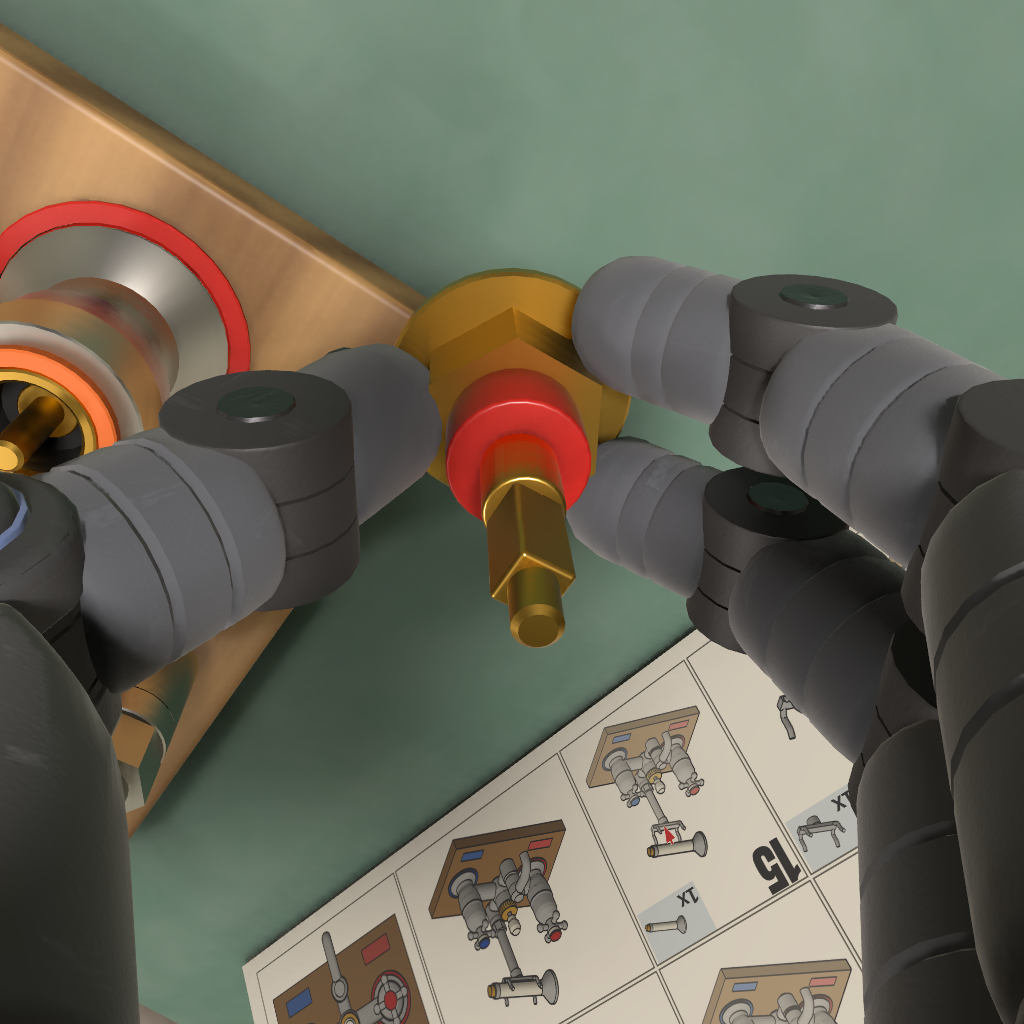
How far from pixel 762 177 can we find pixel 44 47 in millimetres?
206

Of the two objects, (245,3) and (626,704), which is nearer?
(245,3)

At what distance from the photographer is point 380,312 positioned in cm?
27.7

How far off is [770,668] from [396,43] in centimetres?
21.3

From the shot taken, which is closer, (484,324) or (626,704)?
(484,324)

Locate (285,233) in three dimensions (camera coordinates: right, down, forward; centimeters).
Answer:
(-6.3, -7.8, 26.5)

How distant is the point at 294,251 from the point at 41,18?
0.090 m

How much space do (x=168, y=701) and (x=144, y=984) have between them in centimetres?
27.1

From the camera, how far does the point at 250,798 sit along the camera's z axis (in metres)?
0.413

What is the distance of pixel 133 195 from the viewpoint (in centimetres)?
25.8

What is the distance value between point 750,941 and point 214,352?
0.846ft

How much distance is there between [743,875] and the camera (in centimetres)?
32.9

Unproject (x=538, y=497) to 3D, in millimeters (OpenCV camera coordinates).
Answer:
(3, -2, 121)

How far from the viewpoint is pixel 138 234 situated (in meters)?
0.261

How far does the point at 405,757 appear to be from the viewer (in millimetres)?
403

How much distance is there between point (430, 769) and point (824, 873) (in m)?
0.167

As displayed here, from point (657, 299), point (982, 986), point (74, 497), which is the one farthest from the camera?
point (657, 299)

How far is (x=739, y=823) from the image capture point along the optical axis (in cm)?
33.4

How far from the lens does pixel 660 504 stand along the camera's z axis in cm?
14.5

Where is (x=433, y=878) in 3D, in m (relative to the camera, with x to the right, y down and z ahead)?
(-0.034, 0.157, 0.409)

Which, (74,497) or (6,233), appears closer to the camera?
(74,497)

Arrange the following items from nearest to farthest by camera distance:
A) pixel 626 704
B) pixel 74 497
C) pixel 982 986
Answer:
pixel 982 986
pixel 74 497
pixel 626 704

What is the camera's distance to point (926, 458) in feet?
0.319
